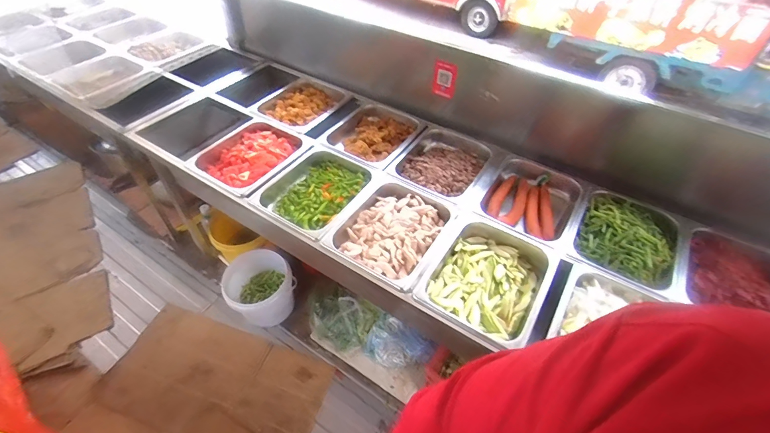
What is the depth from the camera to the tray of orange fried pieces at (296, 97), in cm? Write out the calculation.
Opposite edges: (256, 110), (351, 95)
Real span across the line of sight ≈ 37.5 cm
Span in pixels = √((351 - 256)² + (110 - 95)²) = 96 px
Focal length ≈ 370 px
Distance from the camera = focal length · real span / span in pixels = 370 · 37.5 / 96 = 144.5 cm
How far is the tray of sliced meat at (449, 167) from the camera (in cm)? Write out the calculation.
Opposite edges: (406, 152), (476, 183)
Real span across the line of sight ≈ 26.0 cm
Span in pixels = √((476 - 406)² + (183 - 152)²) = 77 px
Distance from the camera = focal length · real span / span in pixels = 370 · 26.0 / 77 = 124.9 cm
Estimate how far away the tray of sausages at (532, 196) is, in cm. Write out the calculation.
Opposite edges: (491, 186), (568, 221)
Real span across the line of sight ≈ 26.3 cm
Span in pixels = √((568 - 491)² + (221 - 186)²) = 85 px
Distance from the camera = focal length · real span / span in pixels = 370 · 26.3 / 85 = 114.5 cm
